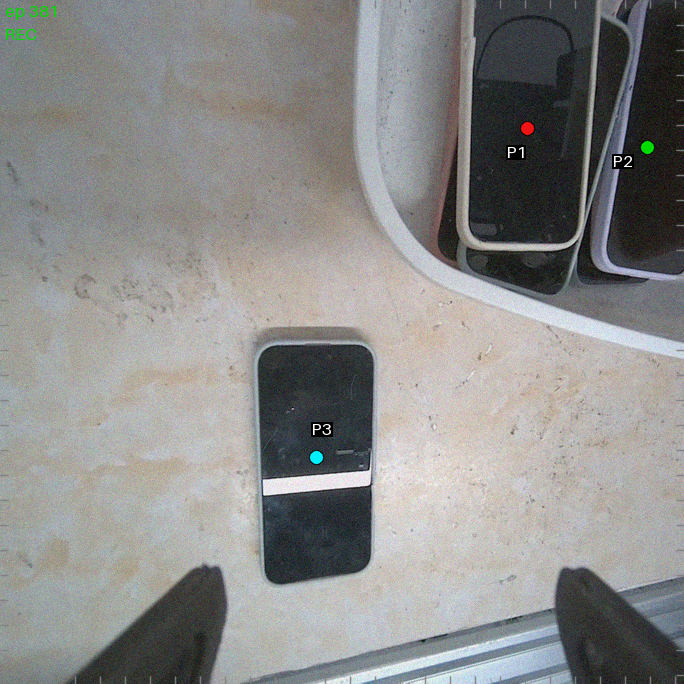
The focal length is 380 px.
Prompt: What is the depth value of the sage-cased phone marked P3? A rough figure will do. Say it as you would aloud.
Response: Twenty-four centimetres.

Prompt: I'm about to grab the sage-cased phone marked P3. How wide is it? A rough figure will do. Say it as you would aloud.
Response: Seven centimetres.

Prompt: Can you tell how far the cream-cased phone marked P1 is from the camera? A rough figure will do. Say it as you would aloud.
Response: Twenty centimetres.

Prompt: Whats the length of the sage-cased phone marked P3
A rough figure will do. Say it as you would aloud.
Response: Fifteen centimetres.

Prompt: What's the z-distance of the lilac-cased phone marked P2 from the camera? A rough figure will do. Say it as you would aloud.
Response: Twenty-two centimetres.

